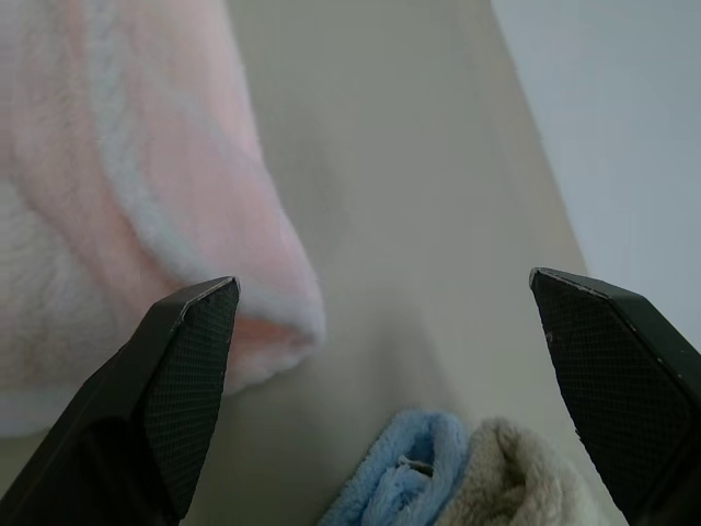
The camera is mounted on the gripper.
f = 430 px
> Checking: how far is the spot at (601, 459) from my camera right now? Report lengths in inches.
Its depth is about 3.0 in.
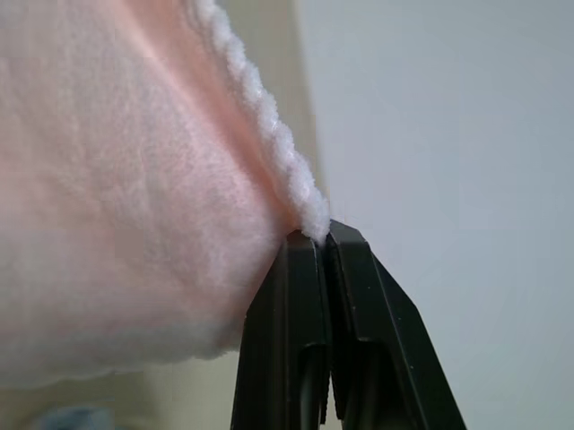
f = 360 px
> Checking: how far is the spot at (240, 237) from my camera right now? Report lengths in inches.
Its depth is about 3.5 in.
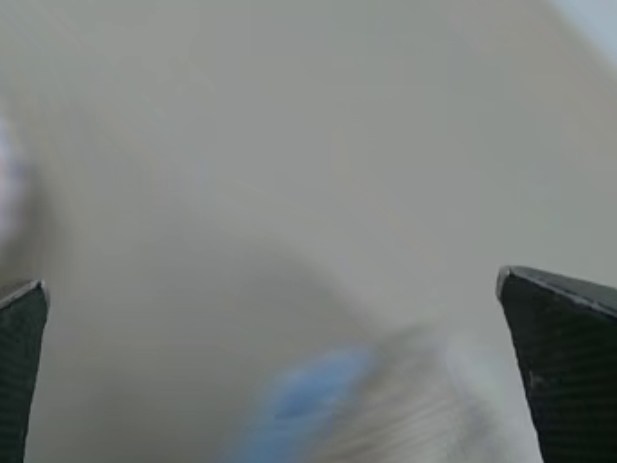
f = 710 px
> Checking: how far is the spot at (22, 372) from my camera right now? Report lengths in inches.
Its depth is about 3.5 in.
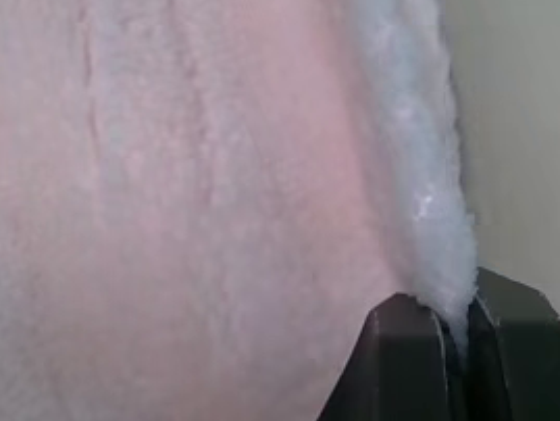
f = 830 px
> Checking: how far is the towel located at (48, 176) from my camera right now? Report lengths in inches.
Its depth is about 4.5 in.
